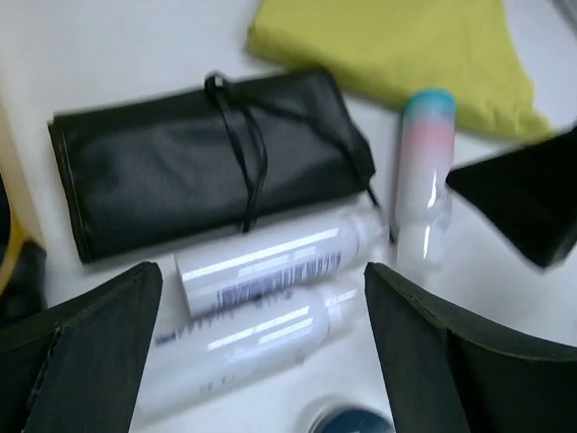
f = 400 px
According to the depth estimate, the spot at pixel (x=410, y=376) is 3.9 inches from the camera.
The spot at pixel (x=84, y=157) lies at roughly 10.7 inches from the camera.
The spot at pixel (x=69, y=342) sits 3.3 inches from the camera.
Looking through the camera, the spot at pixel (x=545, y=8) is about 19.8 inches away.
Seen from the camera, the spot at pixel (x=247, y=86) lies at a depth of 12.6 inches.
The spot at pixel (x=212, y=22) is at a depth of 14.7 inches.
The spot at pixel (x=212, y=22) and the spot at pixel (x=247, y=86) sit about 4.0 inches from each other.
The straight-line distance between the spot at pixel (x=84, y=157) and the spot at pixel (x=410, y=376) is 10.1 inches.
